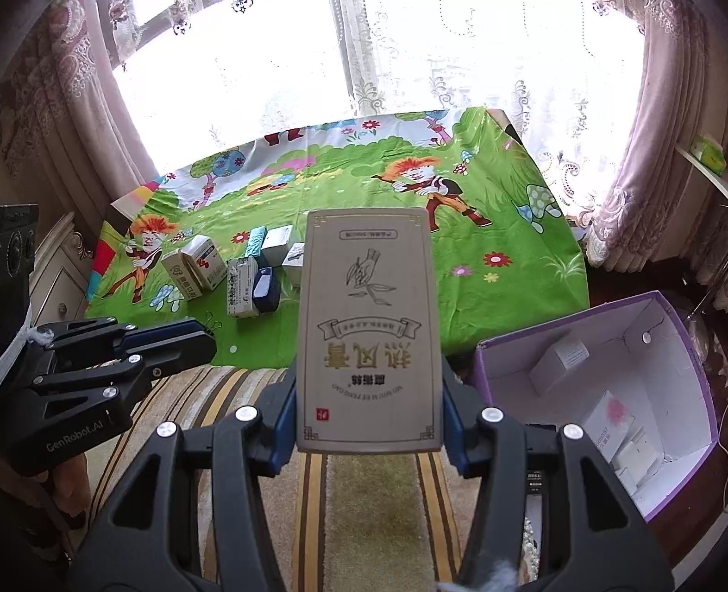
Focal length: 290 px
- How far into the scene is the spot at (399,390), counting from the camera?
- 9.3 centimetres
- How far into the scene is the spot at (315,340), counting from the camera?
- 9.9 centimetres
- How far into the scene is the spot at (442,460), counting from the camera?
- 14.9 centimetres
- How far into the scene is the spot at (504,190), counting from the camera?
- 38.7 centimetres
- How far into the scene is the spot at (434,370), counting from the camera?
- 9.5 centimetres
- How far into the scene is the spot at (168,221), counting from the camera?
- 56.2 centimetres
